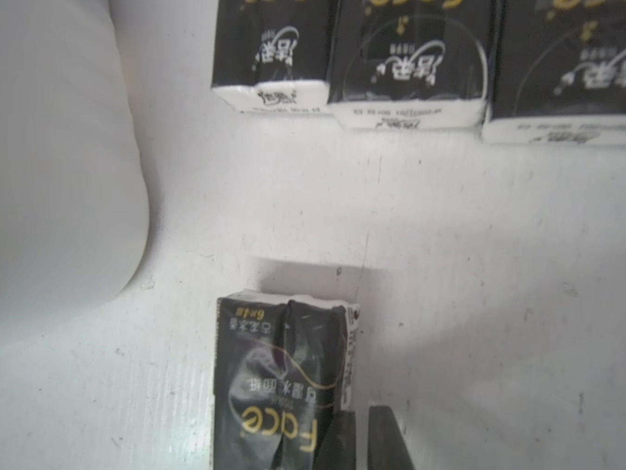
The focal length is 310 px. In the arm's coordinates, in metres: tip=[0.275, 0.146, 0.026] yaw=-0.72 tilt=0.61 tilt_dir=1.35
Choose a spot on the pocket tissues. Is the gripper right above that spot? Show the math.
Pocket tissues: pixel (282, 399)
Going straight down, the gripper lands at: (360, 394)
Error right in the image ≈ -0.014 m
Error up in the image ≈ 0.009 m
Image right, in the arm's axes = (cos(yaw), sin(yaw)) = (cos(-0.72), sin(-0.72)) = (0.752, -0.659)
Image up, in the arm's axes = (-sin(yaw), cos(yaw)) = (0.659, 0.752)
Move = error right × image right + error up × image up = -0.014 × (0.752, -0.659) + 0.009 × (0.659, 0.752) = (-0.005, 0.016) m
Goal = tip + move = (0.275, 0.146) + (-0.005, 0.016) = (0.270, 0.162) m
Distance to move = √((-0.005)² + 0.016²) = 0.017 m
Lined up (within 0.02 m)? 0.017 < 0.02, so yes
